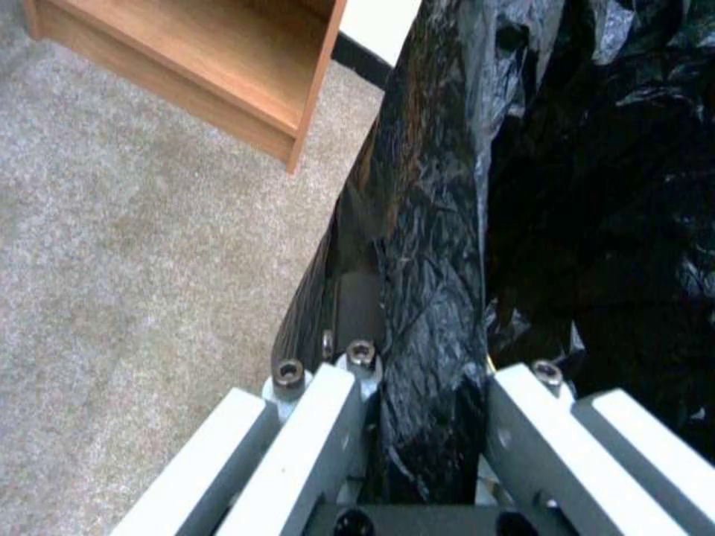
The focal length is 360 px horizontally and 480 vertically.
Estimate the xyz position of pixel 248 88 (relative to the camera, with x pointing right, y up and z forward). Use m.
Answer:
(-0.166, 0.204, 0.553)

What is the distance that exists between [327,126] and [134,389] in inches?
18.76

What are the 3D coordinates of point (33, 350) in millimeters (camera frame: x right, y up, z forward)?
(-320, -62, 356)

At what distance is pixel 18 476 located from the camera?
0.32 meters

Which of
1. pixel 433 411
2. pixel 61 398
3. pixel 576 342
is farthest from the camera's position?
pixel 61 398

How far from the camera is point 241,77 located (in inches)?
21.92

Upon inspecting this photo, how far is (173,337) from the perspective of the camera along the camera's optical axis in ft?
1.37

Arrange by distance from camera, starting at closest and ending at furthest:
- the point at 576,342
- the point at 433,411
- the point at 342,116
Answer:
1. the point at 433,411
2. the point at 576,342
3. the point at 342,116

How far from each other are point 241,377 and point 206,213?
0.19m

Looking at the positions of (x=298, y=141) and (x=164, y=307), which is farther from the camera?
(x=298, y=141)

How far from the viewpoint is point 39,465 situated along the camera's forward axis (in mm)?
324

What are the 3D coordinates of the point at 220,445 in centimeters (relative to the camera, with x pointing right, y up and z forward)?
(-2.7, -2.6, 7.1)

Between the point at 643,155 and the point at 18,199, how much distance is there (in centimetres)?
57.9

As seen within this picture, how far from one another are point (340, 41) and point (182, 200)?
1.555 feet

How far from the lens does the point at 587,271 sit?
223 mm

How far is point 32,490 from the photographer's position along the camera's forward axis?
315 millimetres

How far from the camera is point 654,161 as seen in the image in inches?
7.70

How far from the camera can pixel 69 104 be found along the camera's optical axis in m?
0.49

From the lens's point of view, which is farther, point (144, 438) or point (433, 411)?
point (144, 438)

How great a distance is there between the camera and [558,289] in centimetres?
23.2

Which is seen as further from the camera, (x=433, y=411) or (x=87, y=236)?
(x=87, y=236)

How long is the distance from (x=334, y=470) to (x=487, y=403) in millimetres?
37

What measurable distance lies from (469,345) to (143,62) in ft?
1.99
